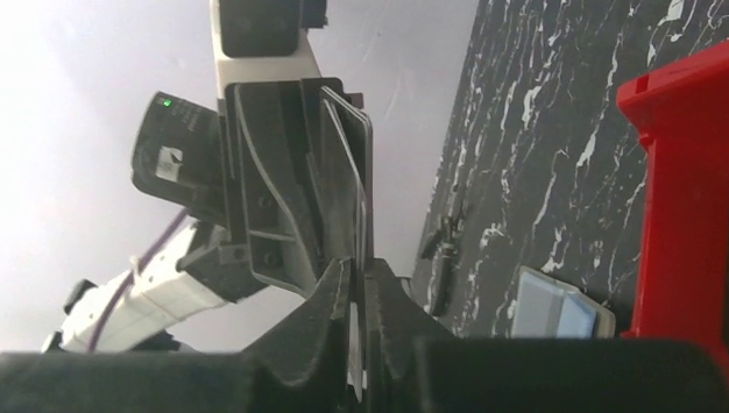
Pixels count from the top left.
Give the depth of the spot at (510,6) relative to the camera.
56.9 cm
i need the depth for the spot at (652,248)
22.9 cm
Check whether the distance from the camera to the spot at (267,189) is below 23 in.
yep
